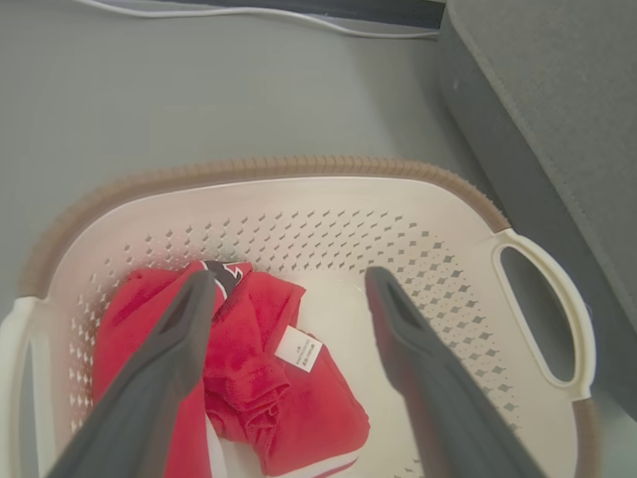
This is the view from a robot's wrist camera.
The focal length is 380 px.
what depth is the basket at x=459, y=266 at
About 28.2 cm.

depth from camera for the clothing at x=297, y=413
About 24.6 cm.

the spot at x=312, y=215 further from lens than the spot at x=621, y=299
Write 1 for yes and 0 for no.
0

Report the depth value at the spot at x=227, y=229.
About 26.2 cm.

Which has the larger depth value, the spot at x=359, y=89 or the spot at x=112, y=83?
The spot at x=359, y=89.

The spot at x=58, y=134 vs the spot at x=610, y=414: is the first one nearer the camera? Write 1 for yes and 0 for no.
1

